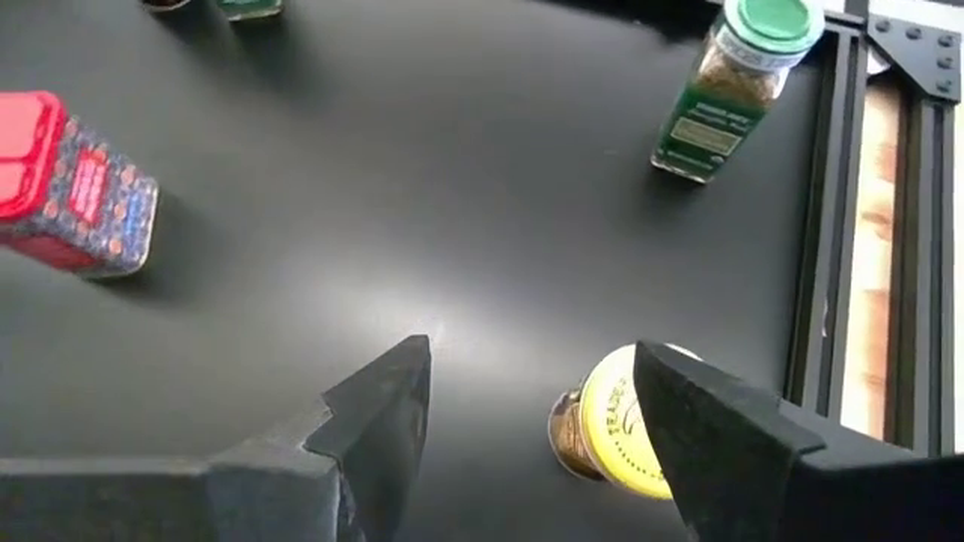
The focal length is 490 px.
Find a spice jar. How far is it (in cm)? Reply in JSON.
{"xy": [79, 196], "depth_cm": 24.8}
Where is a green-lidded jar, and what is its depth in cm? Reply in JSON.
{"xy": [764, 32], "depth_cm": 21.3}
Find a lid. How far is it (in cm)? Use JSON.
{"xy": [32, 110], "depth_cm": 23.1}
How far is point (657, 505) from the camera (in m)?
0.25
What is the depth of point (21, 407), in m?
0.27
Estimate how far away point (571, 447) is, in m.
0.19
